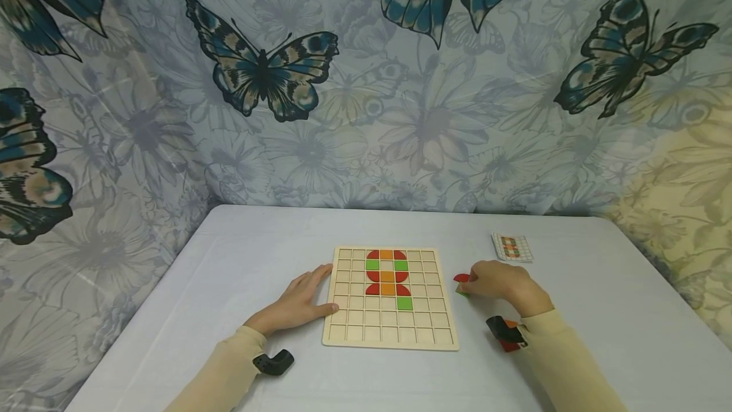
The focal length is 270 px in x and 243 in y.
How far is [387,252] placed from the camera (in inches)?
22.95

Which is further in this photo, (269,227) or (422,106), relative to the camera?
(269,227)

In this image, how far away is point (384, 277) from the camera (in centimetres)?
53.9

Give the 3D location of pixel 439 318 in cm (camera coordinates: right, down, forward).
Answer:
(12.9, 21.9, 47.6)

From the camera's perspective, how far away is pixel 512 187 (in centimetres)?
64.5

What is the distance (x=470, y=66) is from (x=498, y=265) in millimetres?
373

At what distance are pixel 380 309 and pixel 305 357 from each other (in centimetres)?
15.0

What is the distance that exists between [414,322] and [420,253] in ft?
0.530

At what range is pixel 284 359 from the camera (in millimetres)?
409

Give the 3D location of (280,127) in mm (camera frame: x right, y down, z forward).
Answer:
(-169, -173, 532)

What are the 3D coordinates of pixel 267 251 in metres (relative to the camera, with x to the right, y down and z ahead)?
(-0.219, 0.112, 0.594)

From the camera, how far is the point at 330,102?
20.11 inches

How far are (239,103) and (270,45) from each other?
5.05 inches

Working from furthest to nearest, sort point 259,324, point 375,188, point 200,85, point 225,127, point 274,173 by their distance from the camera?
point 375,188, point 274,173, point 225,127, point 200,85, point 259,324

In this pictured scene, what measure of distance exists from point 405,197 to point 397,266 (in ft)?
0.687

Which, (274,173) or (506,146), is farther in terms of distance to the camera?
(274,173)

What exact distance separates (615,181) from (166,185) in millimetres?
1000

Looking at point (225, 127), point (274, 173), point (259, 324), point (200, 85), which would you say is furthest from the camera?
point (274, 173)

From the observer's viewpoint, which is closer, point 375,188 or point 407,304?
point 407,304

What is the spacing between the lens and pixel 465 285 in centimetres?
49.9

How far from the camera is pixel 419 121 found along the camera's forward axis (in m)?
0.519

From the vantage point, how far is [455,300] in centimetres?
50.4

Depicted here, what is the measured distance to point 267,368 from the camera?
39.0 cm
